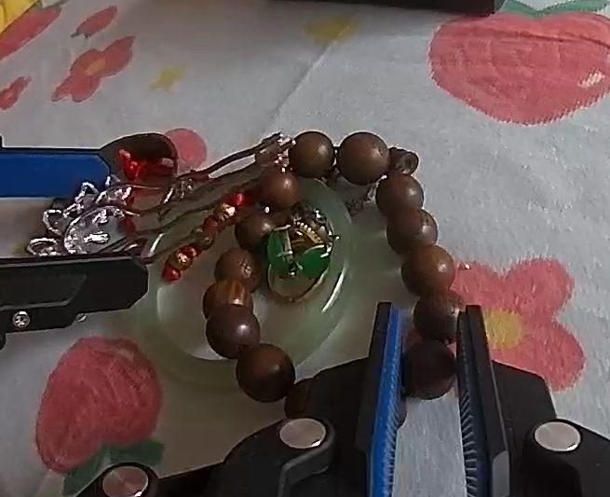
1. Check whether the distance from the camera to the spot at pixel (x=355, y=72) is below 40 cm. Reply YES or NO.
YES
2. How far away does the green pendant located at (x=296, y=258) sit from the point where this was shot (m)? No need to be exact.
0.15 m
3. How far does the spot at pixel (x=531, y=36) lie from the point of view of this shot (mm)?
197 mm
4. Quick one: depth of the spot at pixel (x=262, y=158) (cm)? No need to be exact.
17 cm
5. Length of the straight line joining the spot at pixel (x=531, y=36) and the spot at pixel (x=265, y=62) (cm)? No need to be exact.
11 cm
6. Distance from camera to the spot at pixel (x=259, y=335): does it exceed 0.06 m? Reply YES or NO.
YES
